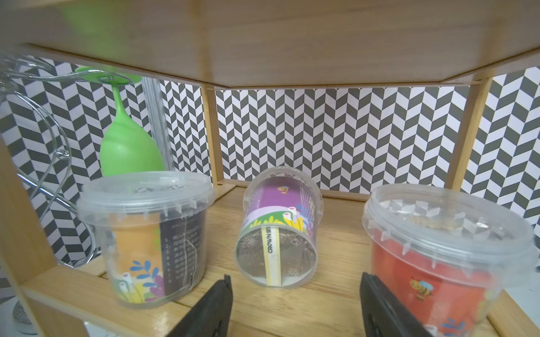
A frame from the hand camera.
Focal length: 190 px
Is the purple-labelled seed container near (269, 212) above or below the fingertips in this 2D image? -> In the 2D image, the purple-labelled seed container near (269, 212) is above the fingertips.
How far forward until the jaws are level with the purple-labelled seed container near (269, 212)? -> Measured along the approach axis, the fingertips are short of the purple-labelled seed container near (269, 212) by 34 mm.
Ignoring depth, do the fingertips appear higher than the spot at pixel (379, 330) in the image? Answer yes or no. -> Yes.
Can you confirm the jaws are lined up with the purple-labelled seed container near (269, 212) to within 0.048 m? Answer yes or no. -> Yes
